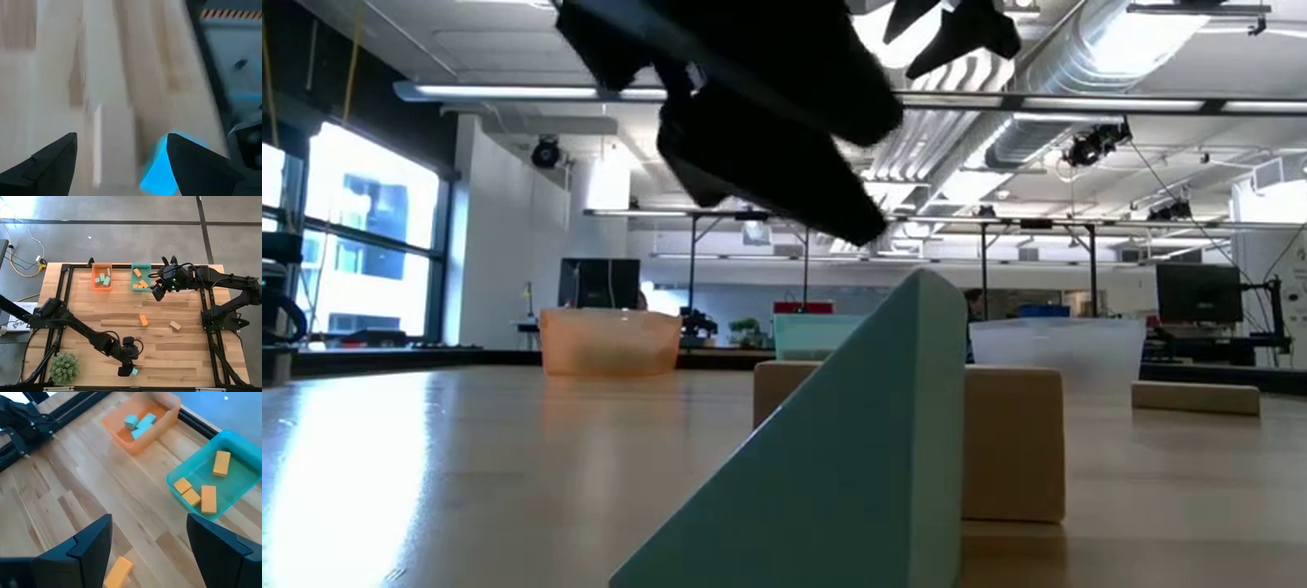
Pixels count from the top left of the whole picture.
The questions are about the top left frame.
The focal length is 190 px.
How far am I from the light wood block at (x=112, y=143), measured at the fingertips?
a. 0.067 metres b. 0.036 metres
b
